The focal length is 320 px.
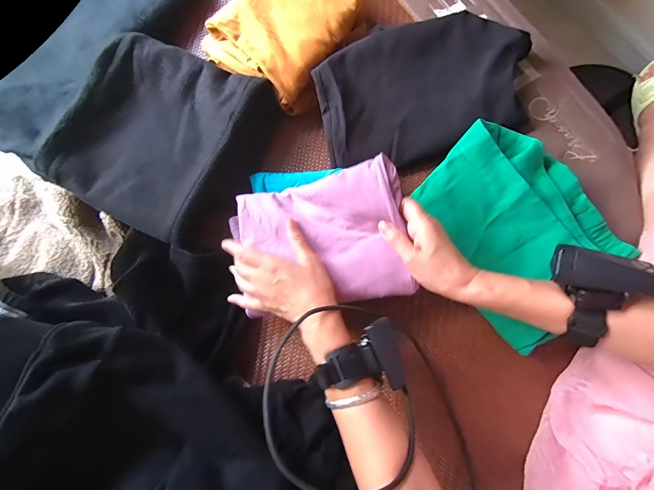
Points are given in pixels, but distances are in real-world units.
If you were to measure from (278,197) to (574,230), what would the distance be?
1.202 ft

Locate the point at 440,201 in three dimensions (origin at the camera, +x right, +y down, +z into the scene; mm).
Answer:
(148, -57, 414)

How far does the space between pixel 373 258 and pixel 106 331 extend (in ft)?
0.97

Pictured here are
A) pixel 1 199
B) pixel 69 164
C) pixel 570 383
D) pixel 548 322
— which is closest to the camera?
pixel 548 322

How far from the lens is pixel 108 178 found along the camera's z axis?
42.3cm

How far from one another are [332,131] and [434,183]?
15.4 centimetres

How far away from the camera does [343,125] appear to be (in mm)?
427

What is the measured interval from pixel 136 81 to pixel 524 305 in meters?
0.56

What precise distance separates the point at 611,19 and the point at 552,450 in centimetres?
118.7

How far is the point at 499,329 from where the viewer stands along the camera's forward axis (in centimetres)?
39.1

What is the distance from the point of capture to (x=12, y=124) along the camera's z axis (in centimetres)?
47.4

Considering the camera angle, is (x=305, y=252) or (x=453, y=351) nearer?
(x=305, y=252)

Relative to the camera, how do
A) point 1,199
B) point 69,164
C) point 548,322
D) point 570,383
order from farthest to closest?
point 1,199
point 69,164
point 570,383
point 548,322

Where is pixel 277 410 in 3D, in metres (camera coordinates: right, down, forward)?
(-0.056, 0.190, 0.362)

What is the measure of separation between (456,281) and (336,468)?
24.2 centimetres

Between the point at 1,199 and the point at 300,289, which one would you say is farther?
the point at 1,199

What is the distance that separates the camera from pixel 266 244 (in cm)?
40.3

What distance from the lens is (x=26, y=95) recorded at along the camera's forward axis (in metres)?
0.48

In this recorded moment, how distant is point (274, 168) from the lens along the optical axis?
0.49m

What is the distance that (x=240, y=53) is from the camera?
1.436ft

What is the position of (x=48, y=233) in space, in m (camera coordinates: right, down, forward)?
(-0.424, -0.018, 0.482)

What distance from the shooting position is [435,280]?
0.33 metres

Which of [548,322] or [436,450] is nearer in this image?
[548,322]
